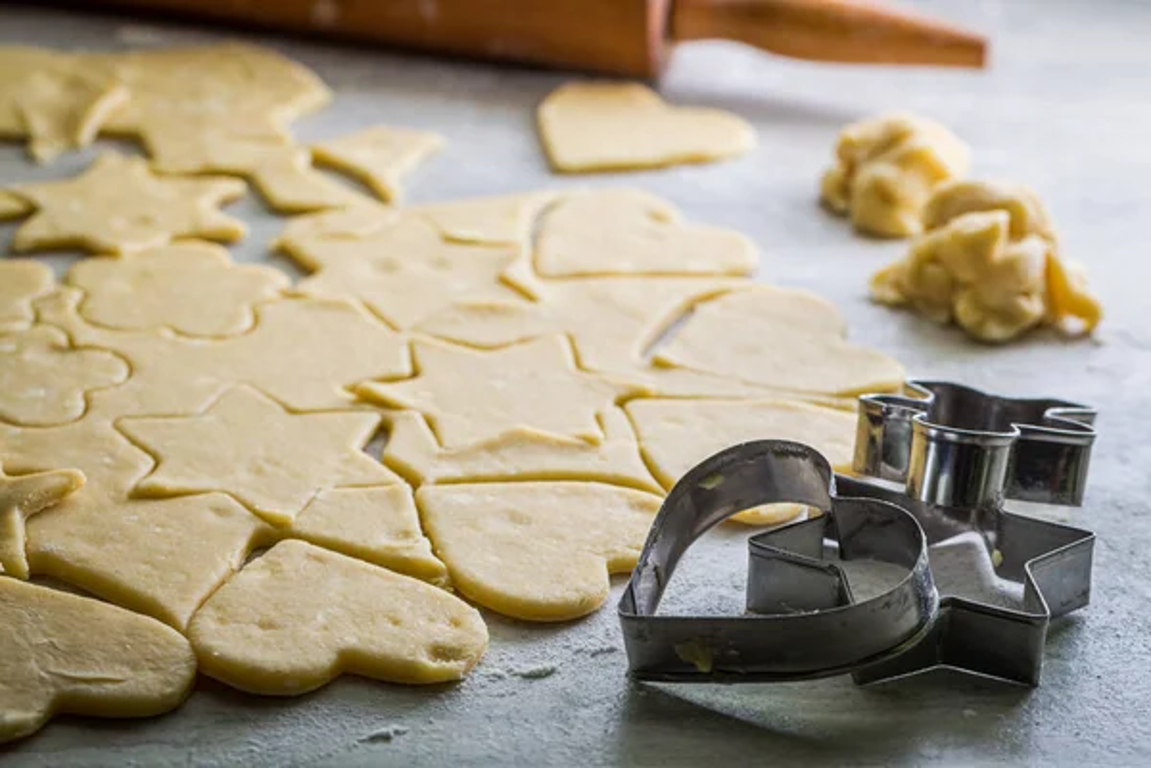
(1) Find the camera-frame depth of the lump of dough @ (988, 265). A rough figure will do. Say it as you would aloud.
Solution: sixty centimetres
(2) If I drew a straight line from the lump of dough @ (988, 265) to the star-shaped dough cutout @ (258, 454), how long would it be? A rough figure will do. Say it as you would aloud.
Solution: twenty centimetres
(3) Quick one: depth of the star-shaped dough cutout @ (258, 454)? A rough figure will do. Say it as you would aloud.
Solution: fifty-two centimetres
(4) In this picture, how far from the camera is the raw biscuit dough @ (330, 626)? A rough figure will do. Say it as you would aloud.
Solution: forty-six centimetres
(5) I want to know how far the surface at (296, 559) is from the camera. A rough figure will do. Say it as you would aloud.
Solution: forty-eight centimetres
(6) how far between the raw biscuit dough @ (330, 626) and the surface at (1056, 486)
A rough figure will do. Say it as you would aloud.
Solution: sixteen centimetres
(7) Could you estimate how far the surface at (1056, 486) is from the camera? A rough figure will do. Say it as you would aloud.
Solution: forty-nine centimetres
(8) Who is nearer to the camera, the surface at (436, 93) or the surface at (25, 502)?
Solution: the surface at (25, 502)
